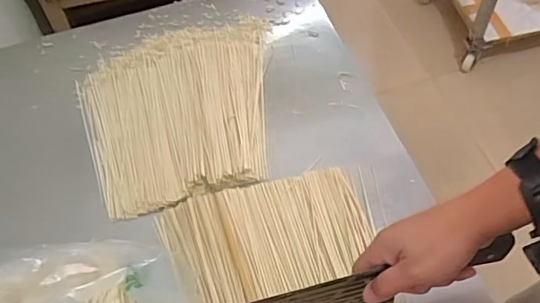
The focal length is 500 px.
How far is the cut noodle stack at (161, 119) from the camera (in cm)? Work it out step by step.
Edge pixels: (176, 30), (174, 205)
Real span: about 25.8 cm
Span in pixels = sqrt((176 - 174)^2 + (205 - 30)^2) = 175 px
Distance = focal length * real span / span in pixels = 500 * 25.8 / 175 = 73.7 cm
